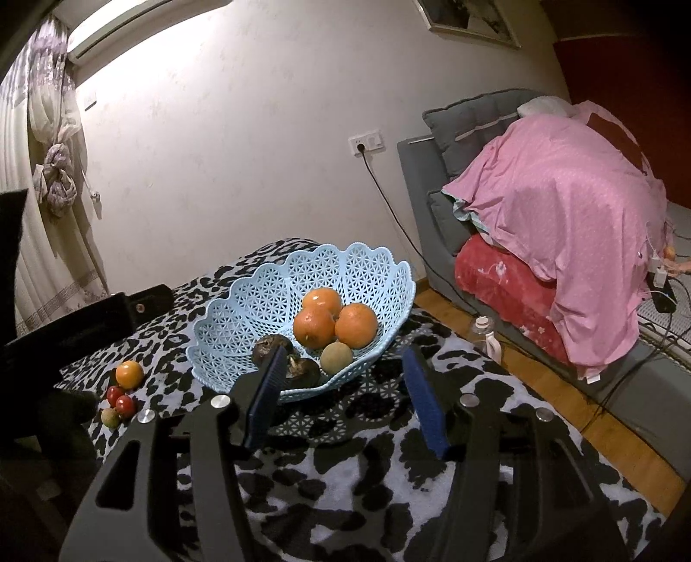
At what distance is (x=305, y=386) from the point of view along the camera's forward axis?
187 mm

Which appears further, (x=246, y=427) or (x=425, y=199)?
(x=425, y=199)

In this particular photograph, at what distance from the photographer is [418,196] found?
129.8 centimetres

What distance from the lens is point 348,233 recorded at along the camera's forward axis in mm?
1329

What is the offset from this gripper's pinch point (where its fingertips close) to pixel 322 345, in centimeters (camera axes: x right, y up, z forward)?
(-1.8, -1.8, 10.0)

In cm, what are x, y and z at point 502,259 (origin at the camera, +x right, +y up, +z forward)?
(64.9, 9.7, 93.3)

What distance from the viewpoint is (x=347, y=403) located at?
0.18 metres

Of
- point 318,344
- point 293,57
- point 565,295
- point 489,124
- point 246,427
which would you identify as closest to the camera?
point 246,427

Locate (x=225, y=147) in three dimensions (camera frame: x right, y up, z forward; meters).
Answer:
(-0.534, 0.620, 1.011)

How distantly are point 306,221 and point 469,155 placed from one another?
0.89 meters

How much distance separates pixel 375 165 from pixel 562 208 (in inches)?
36.55

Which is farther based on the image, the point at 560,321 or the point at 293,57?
the point at 293,57

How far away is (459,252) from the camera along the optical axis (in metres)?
1.19

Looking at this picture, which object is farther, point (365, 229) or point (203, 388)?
point (365, 229)

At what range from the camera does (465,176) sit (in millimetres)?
1093

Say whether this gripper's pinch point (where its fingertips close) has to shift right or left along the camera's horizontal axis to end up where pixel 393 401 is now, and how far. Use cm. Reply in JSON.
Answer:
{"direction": "right", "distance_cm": 3.5}

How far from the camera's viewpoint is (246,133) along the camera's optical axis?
1021 millimetres

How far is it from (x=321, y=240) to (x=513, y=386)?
1.21 metres

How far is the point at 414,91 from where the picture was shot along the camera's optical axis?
1.17 meters

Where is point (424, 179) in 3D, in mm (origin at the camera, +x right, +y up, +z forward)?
(420, 532, 1239)

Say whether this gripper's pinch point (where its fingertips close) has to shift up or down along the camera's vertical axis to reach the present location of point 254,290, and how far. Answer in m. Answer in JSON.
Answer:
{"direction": "up", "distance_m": 0.028}

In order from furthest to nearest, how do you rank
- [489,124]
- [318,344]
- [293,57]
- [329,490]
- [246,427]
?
[489,124] → [293,57] → [318,344] → [329,490] → [246,427]

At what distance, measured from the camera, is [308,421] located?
179mm

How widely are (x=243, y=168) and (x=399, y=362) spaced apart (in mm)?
1162

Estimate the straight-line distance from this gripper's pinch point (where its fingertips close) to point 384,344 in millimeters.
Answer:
38

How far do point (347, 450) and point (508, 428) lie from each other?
118 millimetres

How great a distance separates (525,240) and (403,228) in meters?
0.71
